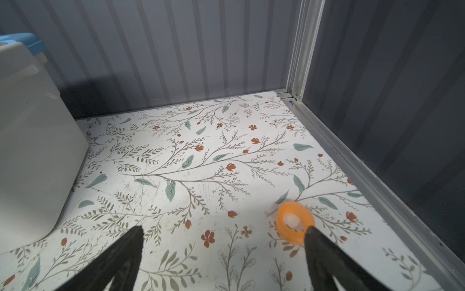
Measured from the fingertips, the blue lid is 33.9 cm away.
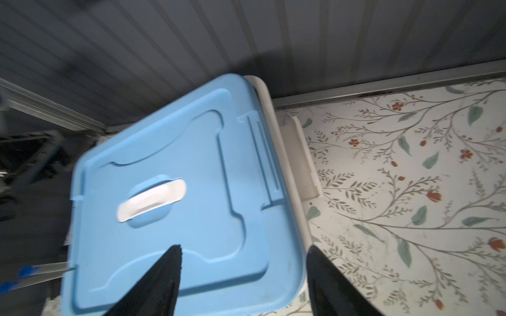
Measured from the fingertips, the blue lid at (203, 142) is 15.5 cm away.
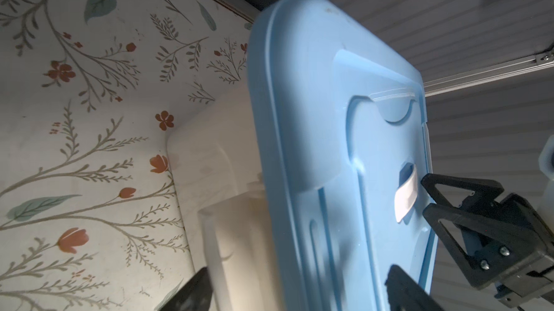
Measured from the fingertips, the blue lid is 8.0 cm away.
